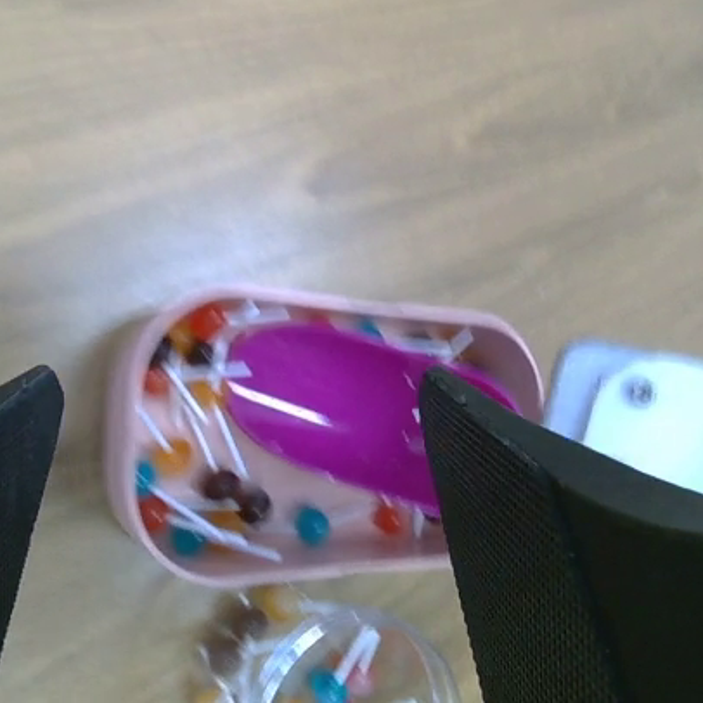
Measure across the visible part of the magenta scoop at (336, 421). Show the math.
Actual size ≈ 5.9 cm
Opposite edges: (321, 473), (363, 335)
Apparent size = √((363 - 321)² + (473 - 335)²) = 144 px
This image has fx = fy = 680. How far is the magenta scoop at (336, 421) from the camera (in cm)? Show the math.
Depth = focal length · actual size / apparent size = 680 · 5.9 / 144 = 27.9 cm
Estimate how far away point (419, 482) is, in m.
0.282
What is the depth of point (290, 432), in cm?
27.4
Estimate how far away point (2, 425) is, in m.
0.119
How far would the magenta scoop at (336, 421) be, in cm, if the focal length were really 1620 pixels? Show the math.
Depth = focal length · actual size / apparent size = 1620 · 5.9 / 144 = 66.4 cm
